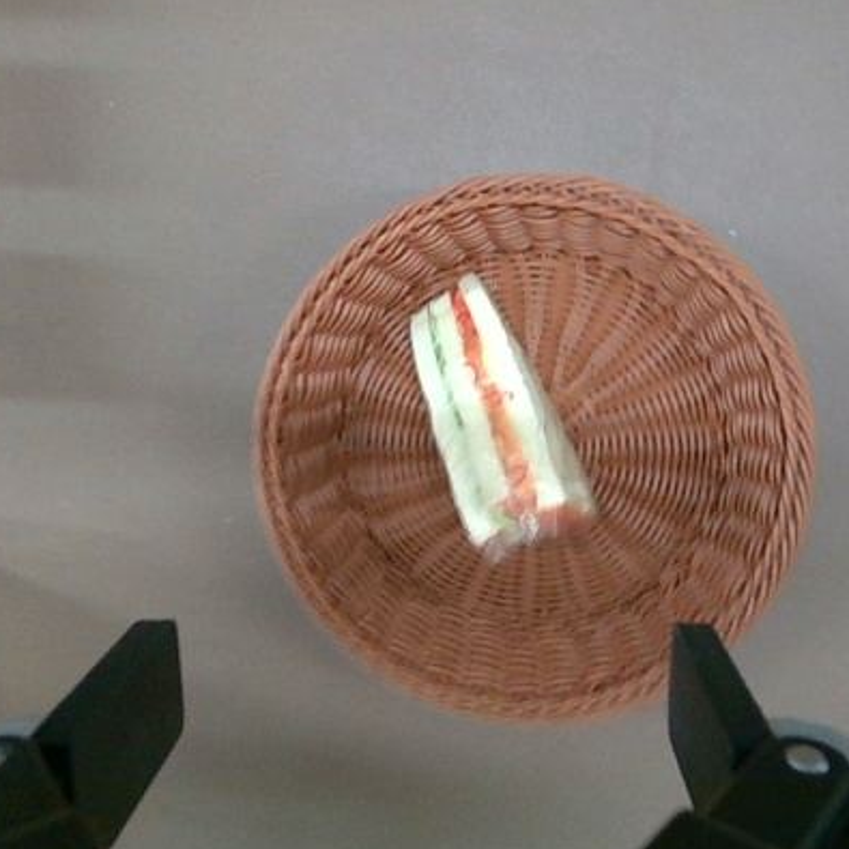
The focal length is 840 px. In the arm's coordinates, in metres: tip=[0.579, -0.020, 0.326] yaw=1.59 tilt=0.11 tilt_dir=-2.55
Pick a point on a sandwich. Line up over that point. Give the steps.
Sandwich: pixel (493, 418)
Going straight down, the gripper lands at: (494, 451)
Error right in the image ~ -0.001 m
Error up in the image ~ 0.014 m
Image right, in the arm's axes = (cos(yaw), sin(yaw)) = (cos(1.59), sin(1.59)) = (-0.019, 1.000)
Image up, in the arm's axes = (-sin(yaw), cos(yaw)) = (-1.000, -0.019)
Move = error right * image right + error up * image up = -0.001 * (-0.019, 1.000) + 0.014 * (-1.000, -0.019) = (-0.014, -0.001) m
New position = tip + move = (0.579, -0.020) + (-0.014, -0.001) = (0.565, -0.021) m
Length of the move = sqrt((-0.014)**2 + (-0.001)**2) = 0.014 m
Already lined up (within 0.02 m)? 0.014 < 0.02, so yes
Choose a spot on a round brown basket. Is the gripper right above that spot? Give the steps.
Round brown basket: pixel (693, 454)
Going straight down, the gripper lands at: (494, 451)
Error right in the image ~ 0.108 m
Error up in the image ~ -0.020 m
Image right, in the arm's axes = (cos(yaw), sin(yaw)) = (cos(1.59), sin(1.59)) = (-0.019, 1.000)
Image up, in the arm's axes = (-sin(yaw), cos(yaw)) = (-1.000, -0.019)
Move = error right * image right + error up * image up = 0.108 * (-0.019, 1.000) + (-0.020) * (-1.000, -0.019) = (0.018, 0.108) m
New position = tip + move = (0.579, -0.020) + (0.018, 0.108) = (0.597, 0.088) m
Length of the move = sqrt(0.018**2 + 0.108**2) = 0.109 m
Lined up (within 0.02 m)? 0.109 >= 0.02, so no
